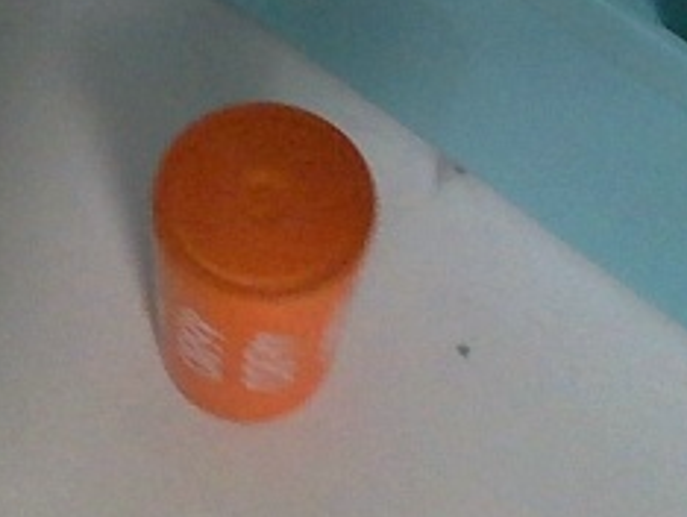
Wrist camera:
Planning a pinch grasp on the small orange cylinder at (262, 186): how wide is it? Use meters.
Best guess: 0.041 meters.
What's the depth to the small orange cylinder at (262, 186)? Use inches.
The camera is 9.4 inches from the small orange cylinder at (262, 186).
